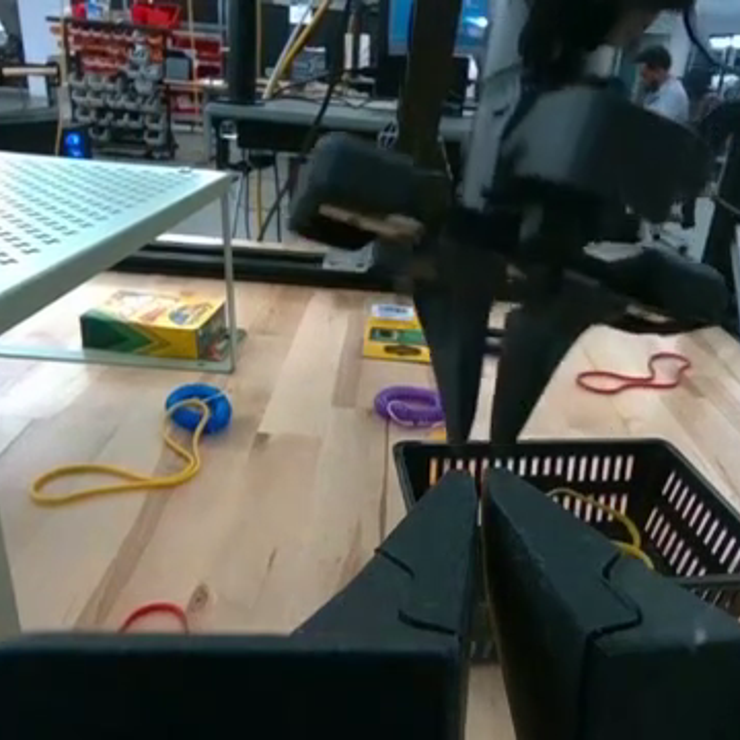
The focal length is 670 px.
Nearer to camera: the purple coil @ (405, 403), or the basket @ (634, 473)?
The basket
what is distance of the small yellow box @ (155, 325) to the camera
53.9 centimeters
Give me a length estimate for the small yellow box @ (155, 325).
11.4 centimeters
